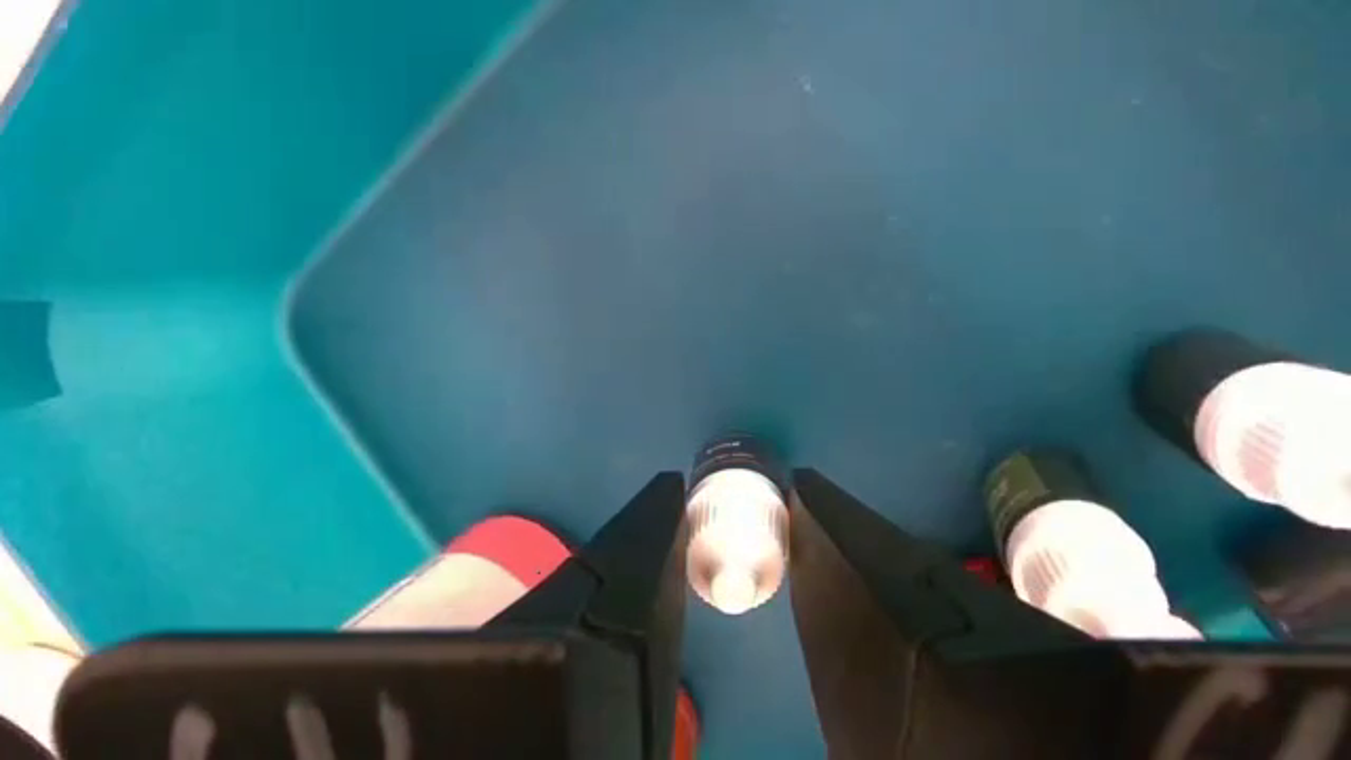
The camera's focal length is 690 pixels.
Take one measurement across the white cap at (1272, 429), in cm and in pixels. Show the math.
Real size ≈ 1.8 cm
Edge pixels: (1272, 364), (1272, 503)
Size in the image = 503 − 364 = 139 px
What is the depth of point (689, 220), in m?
0.127
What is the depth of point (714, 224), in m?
0.126
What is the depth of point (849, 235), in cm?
11.9
